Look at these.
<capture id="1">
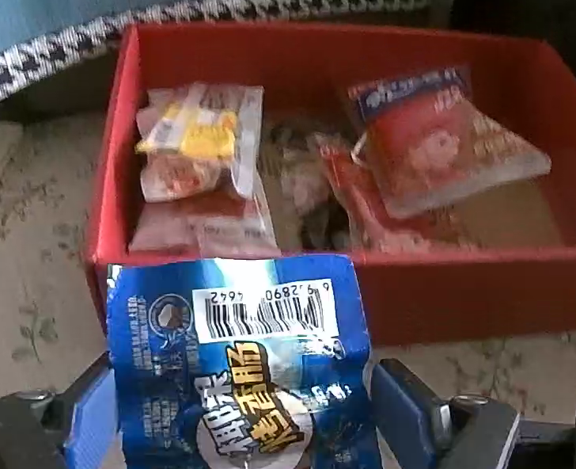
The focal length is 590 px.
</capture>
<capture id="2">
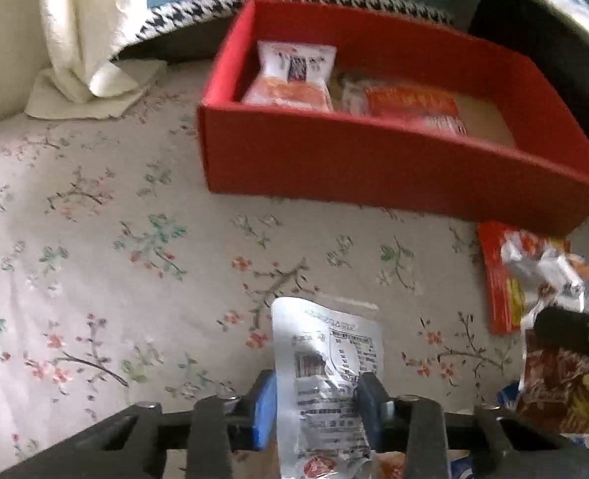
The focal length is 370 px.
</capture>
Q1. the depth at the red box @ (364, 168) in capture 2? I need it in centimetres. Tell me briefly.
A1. About 20.9 cm from the camera.

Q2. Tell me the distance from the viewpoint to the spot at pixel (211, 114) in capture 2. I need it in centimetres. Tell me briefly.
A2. About 17.9 cm.

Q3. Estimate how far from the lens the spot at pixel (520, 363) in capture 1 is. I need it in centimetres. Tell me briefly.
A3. The spot at pixel (520, 363) in capture 1 sits about 28.4 cm away.

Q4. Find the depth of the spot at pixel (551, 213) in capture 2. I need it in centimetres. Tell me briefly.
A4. 22.5 cm, roughly.

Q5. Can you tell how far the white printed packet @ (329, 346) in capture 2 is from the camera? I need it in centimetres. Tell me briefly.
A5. The white printed packet @ (329, 346) in capture 2 sits about 14.1 cm away.

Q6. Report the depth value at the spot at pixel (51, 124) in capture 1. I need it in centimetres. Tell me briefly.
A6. It's about 36.6 cm away.

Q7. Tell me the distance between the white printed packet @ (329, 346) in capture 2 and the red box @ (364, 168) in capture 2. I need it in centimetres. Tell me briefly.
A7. Around 11.0 cm, point to point.

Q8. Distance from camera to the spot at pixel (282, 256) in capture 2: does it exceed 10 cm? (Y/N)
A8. Y

